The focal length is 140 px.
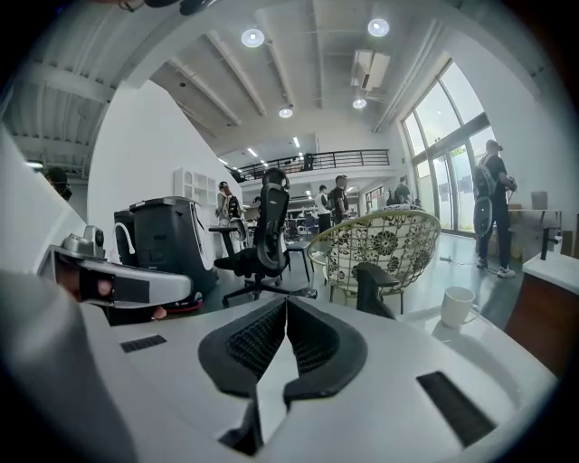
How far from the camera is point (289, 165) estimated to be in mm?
5655

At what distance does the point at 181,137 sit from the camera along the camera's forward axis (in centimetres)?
208.5

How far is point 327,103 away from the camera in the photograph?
4.198m

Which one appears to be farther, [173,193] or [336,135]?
[336,135]

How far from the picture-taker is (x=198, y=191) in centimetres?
242.9

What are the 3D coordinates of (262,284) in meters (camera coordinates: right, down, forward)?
(-0.226, 0.505, 1.174)

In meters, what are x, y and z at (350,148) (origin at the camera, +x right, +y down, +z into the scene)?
(2.549, -3.252, 4.799)

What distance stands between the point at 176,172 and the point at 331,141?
5.378 metres

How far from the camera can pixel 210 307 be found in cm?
103.5

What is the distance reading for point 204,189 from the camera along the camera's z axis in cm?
261.2

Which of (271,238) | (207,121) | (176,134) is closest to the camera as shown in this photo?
(271,238)

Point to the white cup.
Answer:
(459, 306)

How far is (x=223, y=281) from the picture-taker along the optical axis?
1580 mm

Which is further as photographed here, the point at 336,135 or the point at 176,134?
the point at 336,135

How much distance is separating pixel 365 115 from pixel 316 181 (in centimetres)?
355.7

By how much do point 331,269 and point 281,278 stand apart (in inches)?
49.91

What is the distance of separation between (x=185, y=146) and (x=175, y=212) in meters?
2.357

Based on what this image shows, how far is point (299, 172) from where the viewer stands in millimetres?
5454
